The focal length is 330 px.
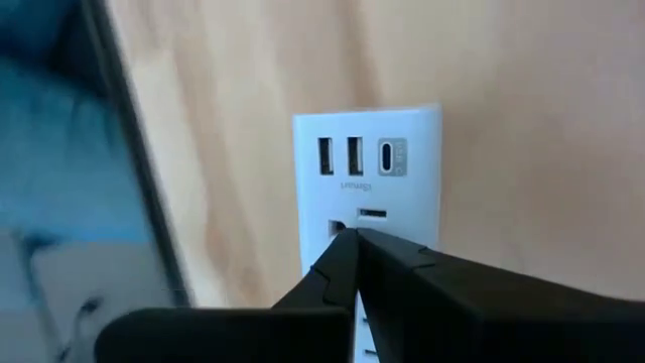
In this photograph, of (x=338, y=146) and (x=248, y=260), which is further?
(x=248, y=260)

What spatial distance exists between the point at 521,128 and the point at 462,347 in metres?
0.089

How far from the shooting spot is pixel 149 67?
154 millimetres

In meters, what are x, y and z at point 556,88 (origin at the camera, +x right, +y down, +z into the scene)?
(0.074, -0.030, 0.102)

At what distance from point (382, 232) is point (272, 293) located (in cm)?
7.2

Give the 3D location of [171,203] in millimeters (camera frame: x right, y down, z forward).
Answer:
(-74, 10, 162)

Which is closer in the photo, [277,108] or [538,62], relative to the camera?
[538,62]

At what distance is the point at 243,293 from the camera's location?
155 millimetres

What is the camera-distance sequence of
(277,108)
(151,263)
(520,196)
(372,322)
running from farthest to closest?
(151,263) > (277,108) > (520,196) > (372,322)

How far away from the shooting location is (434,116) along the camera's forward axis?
0.098 metres

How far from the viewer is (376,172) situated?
10.1cm

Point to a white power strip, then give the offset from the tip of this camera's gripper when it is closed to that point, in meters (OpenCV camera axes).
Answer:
(368, 192), offset (0.004, -0.016, -0.007)

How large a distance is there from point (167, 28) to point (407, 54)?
0.109m

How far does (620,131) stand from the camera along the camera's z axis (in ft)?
0.323

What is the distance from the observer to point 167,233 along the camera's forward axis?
0.166m

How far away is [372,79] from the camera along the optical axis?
0.396 ft

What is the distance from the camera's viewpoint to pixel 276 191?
0.463 ft

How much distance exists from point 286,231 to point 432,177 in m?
0.070
